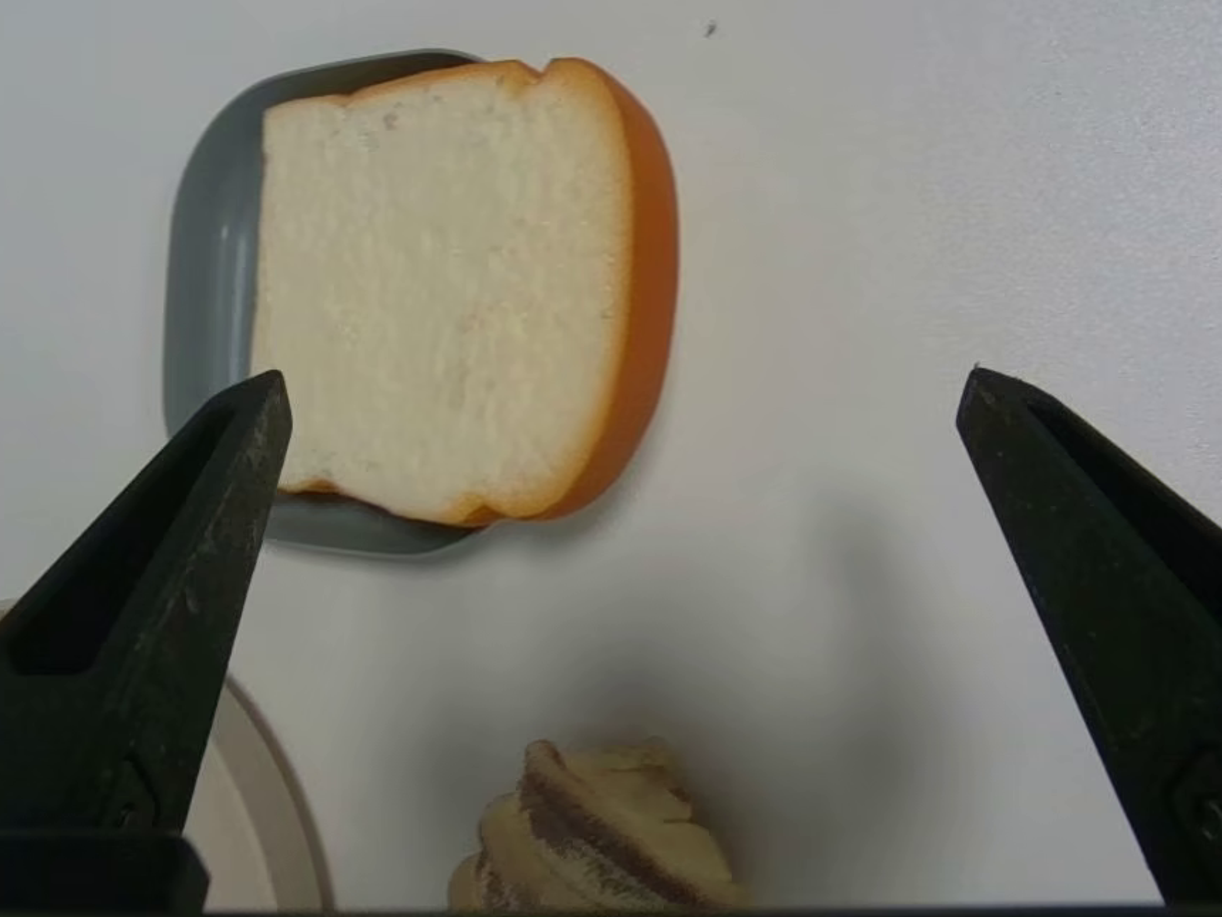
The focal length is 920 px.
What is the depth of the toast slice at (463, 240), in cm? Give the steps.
Real size: about 10.7 cm
Endpoints: (463, 66), (463, 528)
Size in pixels = 528 - 66 = 462 px
Distance = focal length * real size / size in pixels = 920 * 10.7 / 462 = 21.3 cm
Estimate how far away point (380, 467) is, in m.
0.227
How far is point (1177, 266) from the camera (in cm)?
18.4
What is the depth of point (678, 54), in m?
0.235
